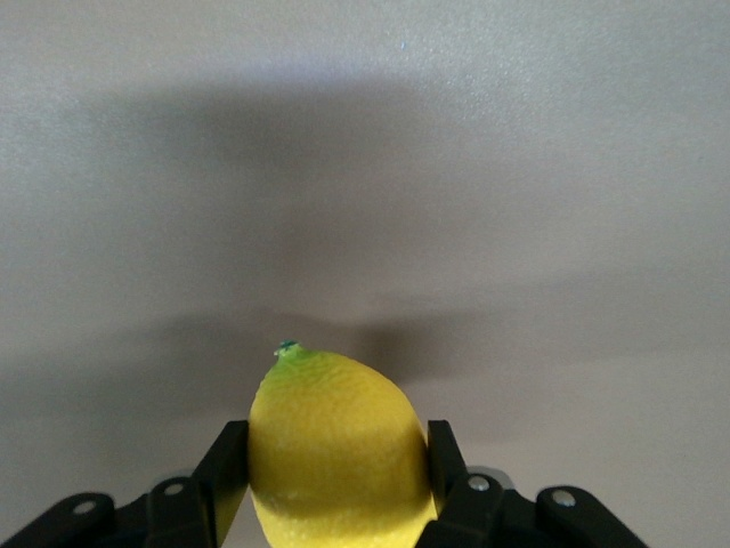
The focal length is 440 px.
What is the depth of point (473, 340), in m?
0.211
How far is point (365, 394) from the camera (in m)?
0.143
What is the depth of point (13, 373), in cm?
21.7
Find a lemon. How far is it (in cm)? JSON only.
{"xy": [338, 468], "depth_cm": 12.6}
